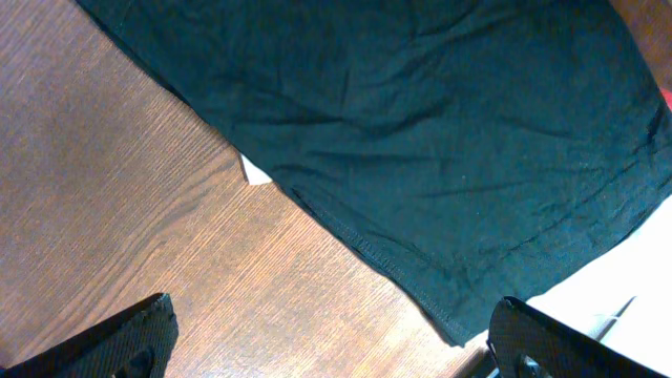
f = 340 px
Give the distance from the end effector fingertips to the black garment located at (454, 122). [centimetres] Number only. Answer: 25.6
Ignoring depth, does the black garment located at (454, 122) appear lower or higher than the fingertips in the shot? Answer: higher
